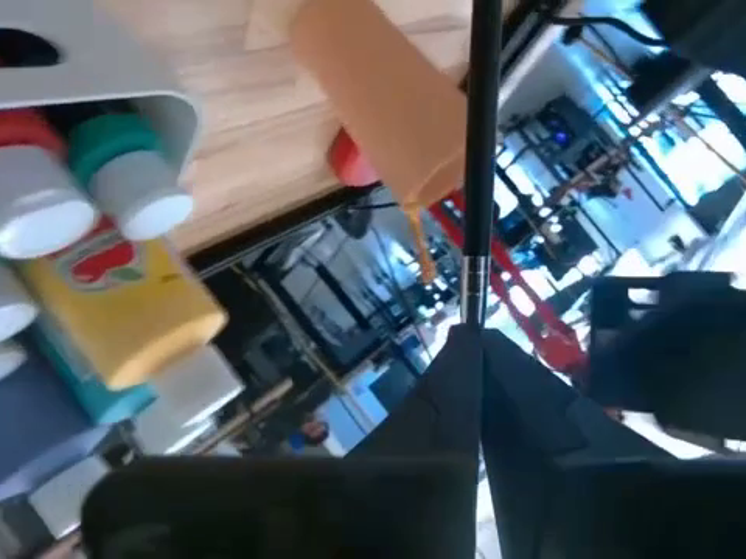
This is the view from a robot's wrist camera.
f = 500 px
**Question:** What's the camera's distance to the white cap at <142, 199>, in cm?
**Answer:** Approximately 17.0 centimetres.

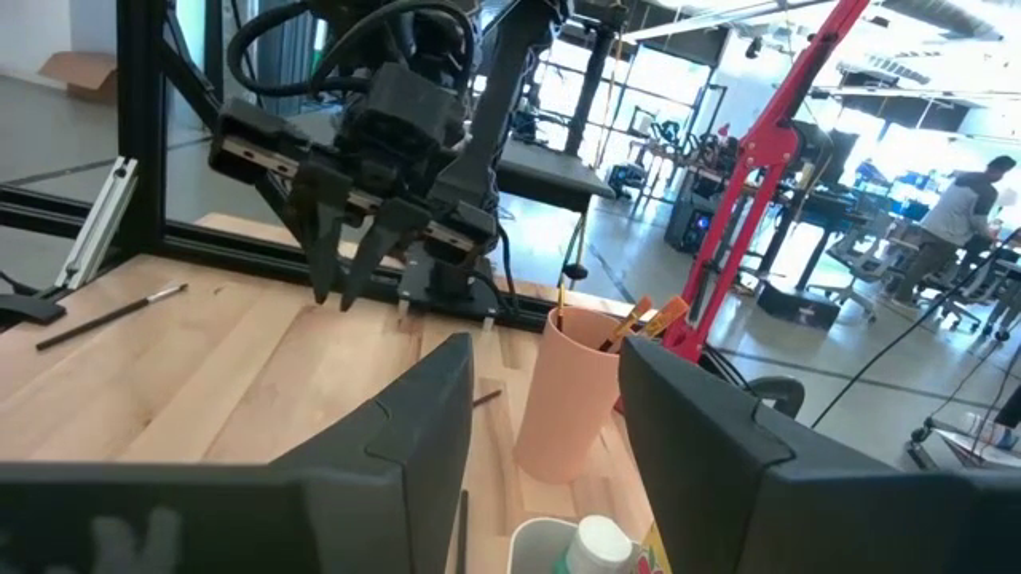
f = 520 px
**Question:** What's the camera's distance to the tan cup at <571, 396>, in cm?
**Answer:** Approximately 38.8 centimetres.

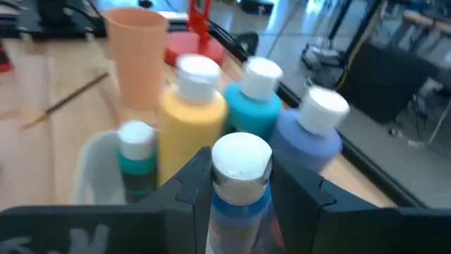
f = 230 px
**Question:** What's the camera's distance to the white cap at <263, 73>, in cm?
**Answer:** Approximately 16.3 centimetres.

